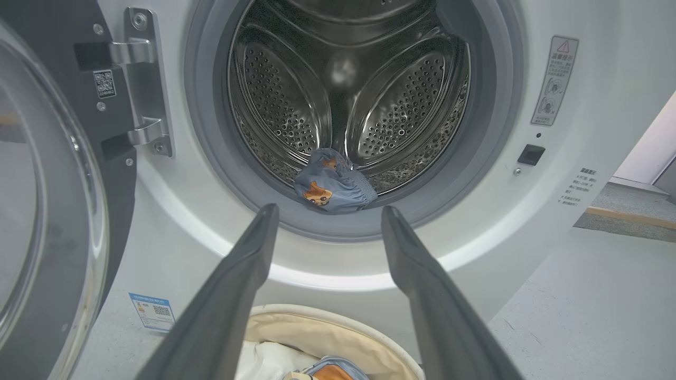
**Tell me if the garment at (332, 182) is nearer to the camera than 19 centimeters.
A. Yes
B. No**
B

